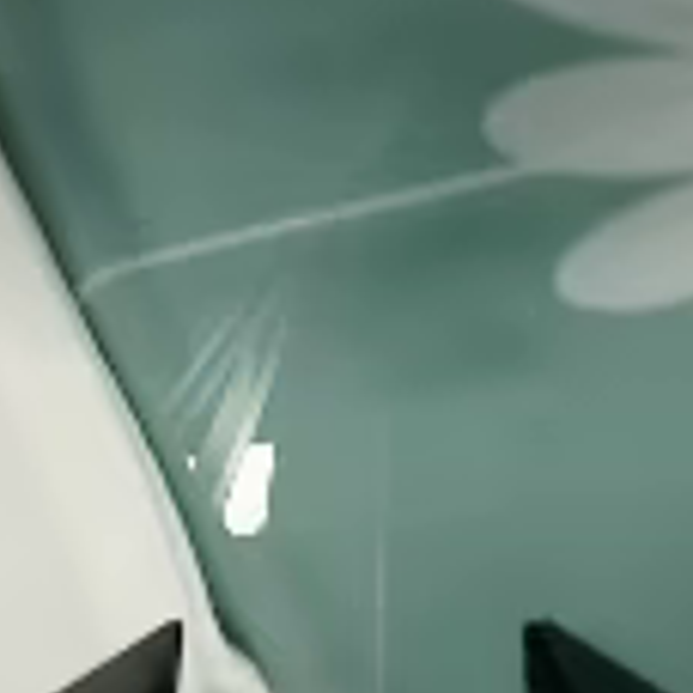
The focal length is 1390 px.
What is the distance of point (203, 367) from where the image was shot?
0.704ft

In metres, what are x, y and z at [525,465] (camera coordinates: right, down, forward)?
(0.027, 0.018, 0.207)

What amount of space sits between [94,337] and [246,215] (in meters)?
0.037

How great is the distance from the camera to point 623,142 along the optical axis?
17.4cm

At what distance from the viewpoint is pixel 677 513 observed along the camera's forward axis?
0.204 m

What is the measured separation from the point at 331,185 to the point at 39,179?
4.5 centimetres

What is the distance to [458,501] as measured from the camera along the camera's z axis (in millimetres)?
215

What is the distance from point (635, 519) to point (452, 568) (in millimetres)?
32

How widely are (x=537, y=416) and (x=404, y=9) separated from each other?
0.206ft

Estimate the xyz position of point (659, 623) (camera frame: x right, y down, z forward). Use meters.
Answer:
(0.049, 0.043, 0.217)

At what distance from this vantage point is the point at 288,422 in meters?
0.216

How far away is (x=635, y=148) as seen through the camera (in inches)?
6.84

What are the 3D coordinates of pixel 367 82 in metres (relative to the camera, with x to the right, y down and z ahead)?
(0.003, -0.034, 0.179)

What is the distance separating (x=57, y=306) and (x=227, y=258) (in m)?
0.032

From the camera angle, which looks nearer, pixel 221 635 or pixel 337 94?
pixel 337 94

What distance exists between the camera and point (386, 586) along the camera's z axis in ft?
0.755

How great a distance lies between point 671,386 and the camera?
192 mm

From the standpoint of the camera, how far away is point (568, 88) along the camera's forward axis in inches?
6.76
